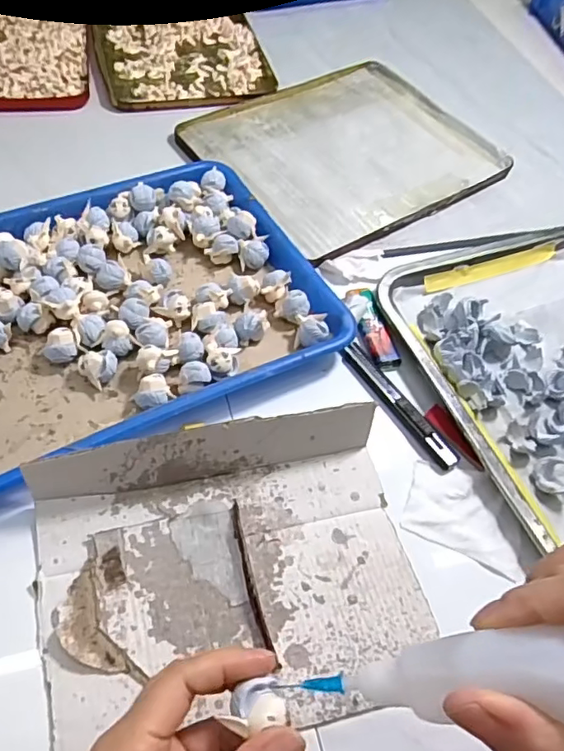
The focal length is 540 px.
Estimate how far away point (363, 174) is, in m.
0.584
